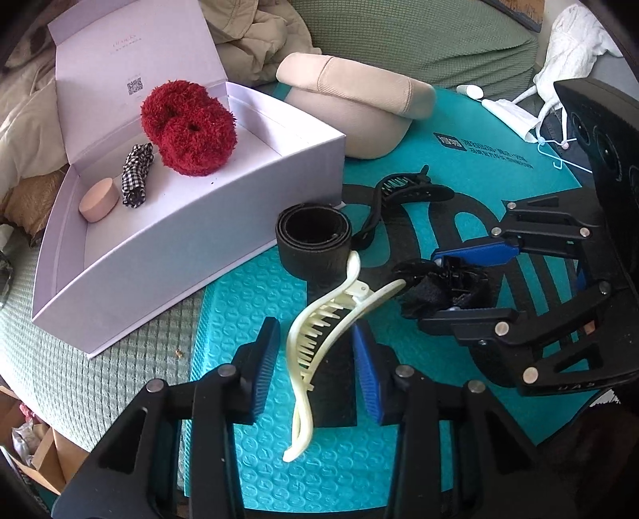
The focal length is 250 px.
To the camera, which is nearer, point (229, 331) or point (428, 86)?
point (229, 331)

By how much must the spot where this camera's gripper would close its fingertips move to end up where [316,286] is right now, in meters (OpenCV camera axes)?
(0.001, -0.018, 0.014)

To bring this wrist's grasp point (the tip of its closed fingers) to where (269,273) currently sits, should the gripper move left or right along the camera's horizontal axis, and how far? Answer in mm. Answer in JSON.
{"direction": "left", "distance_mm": 28}

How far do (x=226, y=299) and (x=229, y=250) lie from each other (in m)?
0.029

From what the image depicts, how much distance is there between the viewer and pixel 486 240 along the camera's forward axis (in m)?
0.123

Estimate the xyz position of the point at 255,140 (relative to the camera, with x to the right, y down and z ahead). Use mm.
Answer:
(-64, -124, 235)

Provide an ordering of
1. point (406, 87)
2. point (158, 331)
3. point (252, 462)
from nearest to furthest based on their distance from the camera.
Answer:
point (252, 462), point (158, 331), point (406, 87)

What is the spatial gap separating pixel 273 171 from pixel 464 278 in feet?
0.409

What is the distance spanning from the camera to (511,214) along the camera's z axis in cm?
12.6

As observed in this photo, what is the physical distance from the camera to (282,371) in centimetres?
11.5

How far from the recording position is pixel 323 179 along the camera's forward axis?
0.146 meters

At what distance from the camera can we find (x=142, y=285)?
0.362 feet

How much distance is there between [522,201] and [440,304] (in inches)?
3.83

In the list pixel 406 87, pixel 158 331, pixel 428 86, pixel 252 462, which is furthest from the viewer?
pixel 428 86

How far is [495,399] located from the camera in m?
0.053

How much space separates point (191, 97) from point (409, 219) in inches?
8.50

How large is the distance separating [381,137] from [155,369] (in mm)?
265

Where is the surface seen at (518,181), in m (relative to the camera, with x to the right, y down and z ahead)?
(0.262, -0.098, 0.226)

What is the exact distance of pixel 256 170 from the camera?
0.371ft

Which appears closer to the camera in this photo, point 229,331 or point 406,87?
point 229,331

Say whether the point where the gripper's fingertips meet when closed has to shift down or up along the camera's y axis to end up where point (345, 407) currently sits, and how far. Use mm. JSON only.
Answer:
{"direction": "down", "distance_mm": 39}

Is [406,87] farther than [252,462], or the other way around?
[406,87]

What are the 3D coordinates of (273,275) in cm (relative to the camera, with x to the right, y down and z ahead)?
(-2.6, 1.1, 14.8)

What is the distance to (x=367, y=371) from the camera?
0.083 meters

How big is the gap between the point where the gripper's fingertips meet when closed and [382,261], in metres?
0.061

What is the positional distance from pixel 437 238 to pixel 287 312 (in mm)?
122

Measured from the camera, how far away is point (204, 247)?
12.5 centimetres
